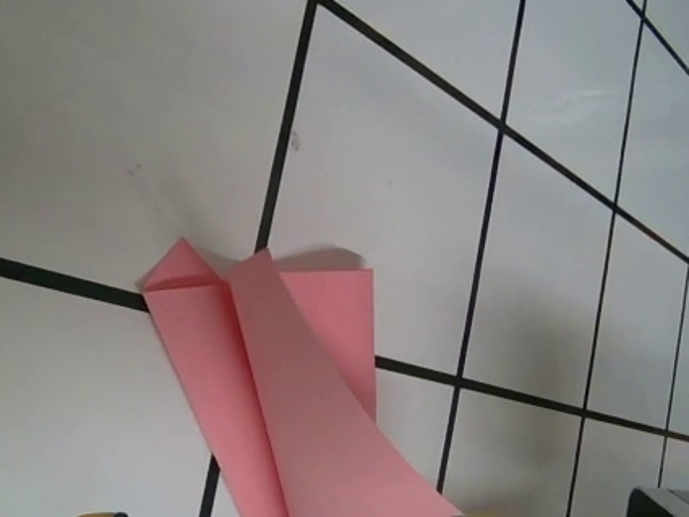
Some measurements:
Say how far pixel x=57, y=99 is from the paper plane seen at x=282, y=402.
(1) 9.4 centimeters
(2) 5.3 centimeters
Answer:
(1) 9.4 centimeters
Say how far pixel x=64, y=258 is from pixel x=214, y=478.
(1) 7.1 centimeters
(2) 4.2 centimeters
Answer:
(1) 7.1 centimeters
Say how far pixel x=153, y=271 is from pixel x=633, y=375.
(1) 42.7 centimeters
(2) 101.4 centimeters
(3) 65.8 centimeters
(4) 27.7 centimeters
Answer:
(4) 27.7 centimeters
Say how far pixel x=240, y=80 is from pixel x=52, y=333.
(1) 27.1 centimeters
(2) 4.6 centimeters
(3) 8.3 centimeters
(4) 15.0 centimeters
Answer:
(3) 8.3 centimeters
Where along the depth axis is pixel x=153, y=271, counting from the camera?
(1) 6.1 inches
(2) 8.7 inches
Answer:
(1) 6.1 inches
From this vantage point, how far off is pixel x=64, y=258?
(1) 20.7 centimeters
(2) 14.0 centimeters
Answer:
(2) 14.0 centimeters
